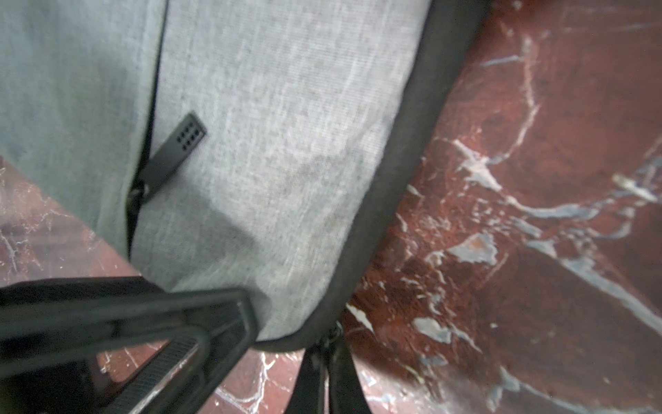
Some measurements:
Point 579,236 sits 6.8 cm from the camera.
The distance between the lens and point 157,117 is 9.2 cm.
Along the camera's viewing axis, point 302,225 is 8.5 cm out.
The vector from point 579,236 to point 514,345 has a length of 3.8 cm.
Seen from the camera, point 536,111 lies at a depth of 6.9 cm.
